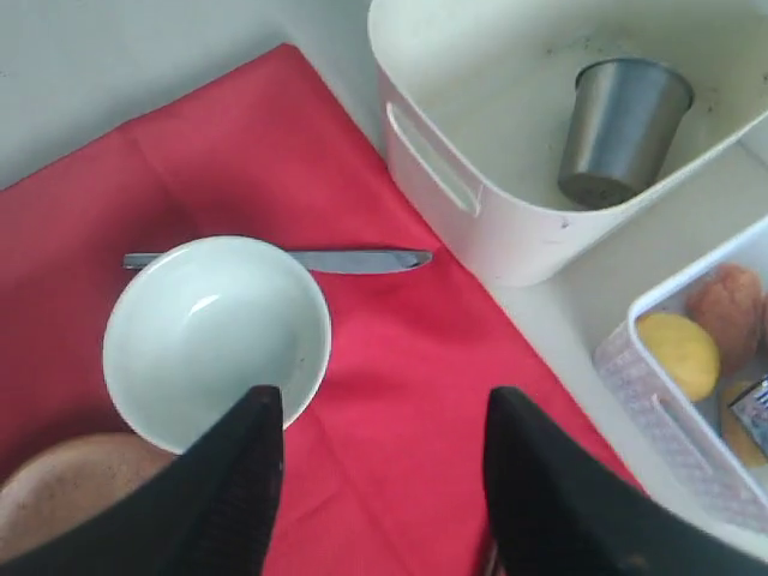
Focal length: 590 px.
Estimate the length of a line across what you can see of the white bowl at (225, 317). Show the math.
Real size: about 12.7 cm
Opposite edges: (103, 367), (328, 312)
Size in pixels = sqrt((328 - 103)^2 + (367 - 312)^2) = 232 px
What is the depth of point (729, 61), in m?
0.40
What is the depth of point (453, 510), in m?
0.35
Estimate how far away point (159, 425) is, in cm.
33.2
